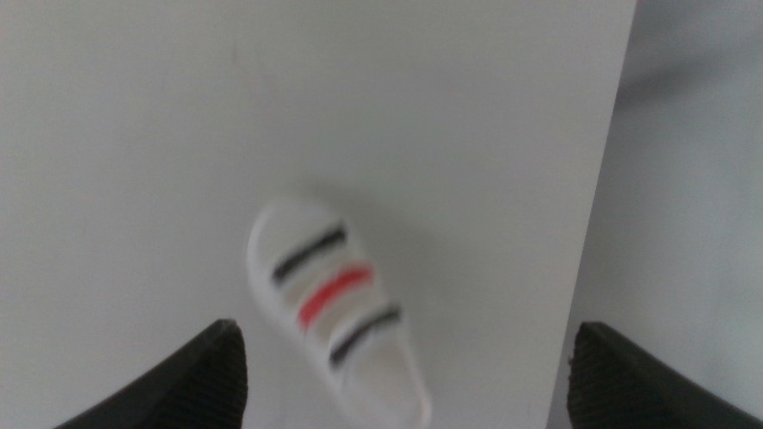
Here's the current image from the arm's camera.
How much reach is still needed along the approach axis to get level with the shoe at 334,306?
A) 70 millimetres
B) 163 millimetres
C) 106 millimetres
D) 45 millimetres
C)

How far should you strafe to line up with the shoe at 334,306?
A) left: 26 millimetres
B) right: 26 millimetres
A)

